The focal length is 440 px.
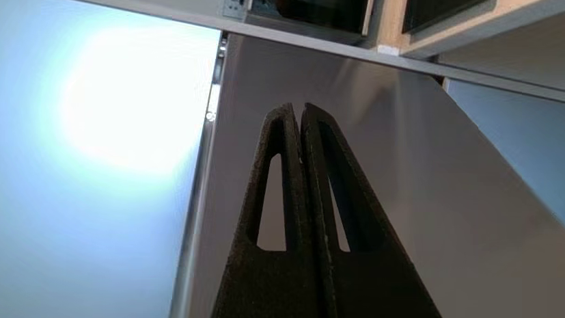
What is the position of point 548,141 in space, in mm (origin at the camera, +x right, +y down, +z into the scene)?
(474, -33, 811)

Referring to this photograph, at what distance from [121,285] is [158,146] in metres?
0.219

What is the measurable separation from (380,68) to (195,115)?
1.076 ft

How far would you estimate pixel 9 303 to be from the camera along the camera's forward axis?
0.667 meters

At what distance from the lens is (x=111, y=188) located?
2.214 feet

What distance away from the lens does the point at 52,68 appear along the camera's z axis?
654 mm

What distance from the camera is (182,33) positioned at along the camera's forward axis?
68.2 centimetres

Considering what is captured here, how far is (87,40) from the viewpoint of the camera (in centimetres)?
65.9

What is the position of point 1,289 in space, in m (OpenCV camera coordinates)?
(-0.429, 0.199, 0.664)

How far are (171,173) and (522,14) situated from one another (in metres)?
0.531

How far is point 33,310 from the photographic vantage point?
2.184 ft

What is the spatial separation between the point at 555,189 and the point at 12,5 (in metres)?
0.960

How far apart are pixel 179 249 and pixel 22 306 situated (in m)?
0.252

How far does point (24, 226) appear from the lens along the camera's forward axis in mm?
662

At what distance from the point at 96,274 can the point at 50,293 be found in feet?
0.236

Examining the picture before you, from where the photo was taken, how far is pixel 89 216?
0.665m

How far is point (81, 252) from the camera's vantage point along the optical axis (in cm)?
66.5

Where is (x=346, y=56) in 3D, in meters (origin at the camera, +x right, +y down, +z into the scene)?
(0.109, -0.179, 0.765)
